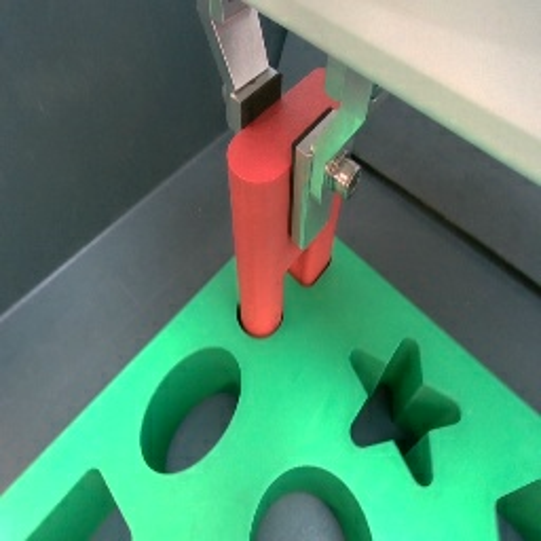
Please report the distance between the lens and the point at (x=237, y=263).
I'd estimate 15.1 cm.
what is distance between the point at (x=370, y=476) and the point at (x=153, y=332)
Best guess: 16.0 cm.
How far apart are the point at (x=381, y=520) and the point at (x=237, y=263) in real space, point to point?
I'd say 10.5 cm.
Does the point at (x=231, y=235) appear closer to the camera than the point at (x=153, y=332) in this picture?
no
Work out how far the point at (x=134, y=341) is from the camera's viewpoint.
Estimated at 23.4 cm.
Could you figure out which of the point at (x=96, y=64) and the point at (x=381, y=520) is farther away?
Looks like the point at (x=96, y=64).
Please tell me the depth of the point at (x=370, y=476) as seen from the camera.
About 14.8 cm.
